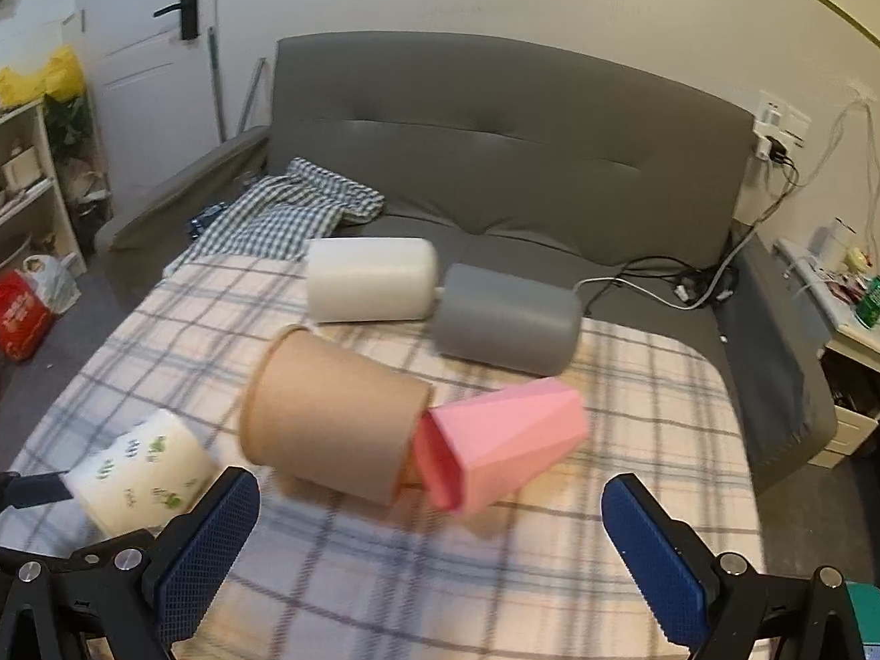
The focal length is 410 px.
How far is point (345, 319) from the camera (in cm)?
33.8
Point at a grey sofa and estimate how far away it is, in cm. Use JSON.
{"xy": [499, 151], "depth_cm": 81.2}
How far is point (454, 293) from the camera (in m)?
0.29
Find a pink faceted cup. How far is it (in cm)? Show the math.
Pixel: (506, 443)
Endpoints: (486, 393), (513, 493)
Size in the image = sqrt((513 - 486)^2 + (493 - 393)^2) = 104 px
True size ≈ 5.8 cm
Depth = focal length * true size / size in the image = 410 * 5.8 / 104 = 22.9 cm
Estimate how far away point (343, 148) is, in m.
0.90
